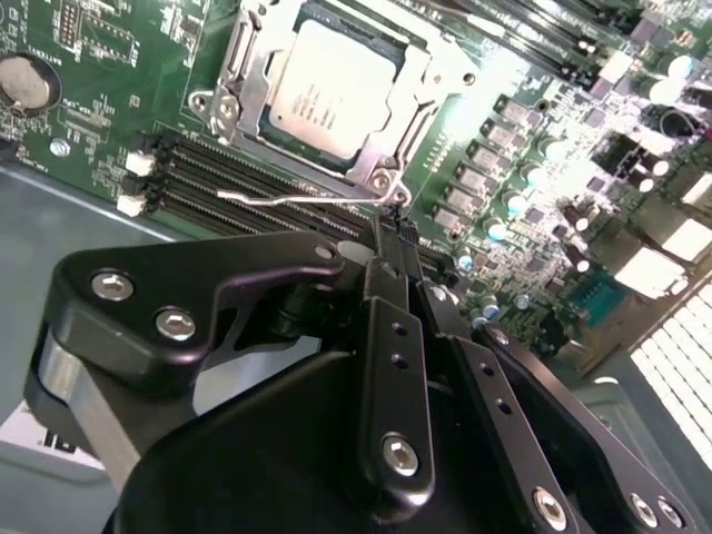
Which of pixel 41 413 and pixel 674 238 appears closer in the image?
pixel 41 413

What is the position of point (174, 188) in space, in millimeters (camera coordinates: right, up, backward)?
(-82, 34, -198)

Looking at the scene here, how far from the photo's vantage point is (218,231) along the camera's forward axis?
21.0 cm

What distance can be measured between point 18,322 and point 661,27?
0.808 ft

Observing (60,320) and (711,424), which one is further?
(711,424)

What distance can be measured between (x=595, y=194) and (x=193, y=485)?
0.648 feet

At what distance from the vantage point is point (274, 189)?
0.651 ft

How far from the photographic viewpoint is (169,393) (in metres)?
0.069

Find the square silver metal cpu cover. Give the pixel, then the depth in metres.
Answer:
[428, 96], 0.173 metres

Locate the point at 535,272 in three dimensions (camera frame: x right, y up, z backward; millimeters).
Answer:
(89, -4, -215)

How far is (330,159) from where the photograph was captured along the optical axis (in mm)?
188

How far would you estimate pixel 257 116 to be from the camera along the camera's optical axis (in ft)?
0.579

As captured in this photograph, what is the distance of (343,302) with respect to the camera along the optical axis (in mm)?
113

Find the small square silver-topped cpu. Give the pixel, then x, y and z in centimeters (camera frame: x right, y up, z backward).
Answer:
[329,89], at (-1.0, 6.8, -17.0)

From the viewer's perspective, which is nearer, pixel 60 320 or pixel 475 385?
pixel 60 320

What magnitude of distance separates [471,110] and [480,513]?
0.498ft

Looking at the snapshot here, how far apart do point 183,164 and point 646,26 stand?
0.597 feet

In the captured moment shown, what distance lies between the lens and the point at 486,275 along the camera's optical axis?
218 mm

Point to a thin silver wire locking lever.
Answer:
(302, 197)

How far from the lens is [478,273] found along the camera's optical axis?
0.216 m
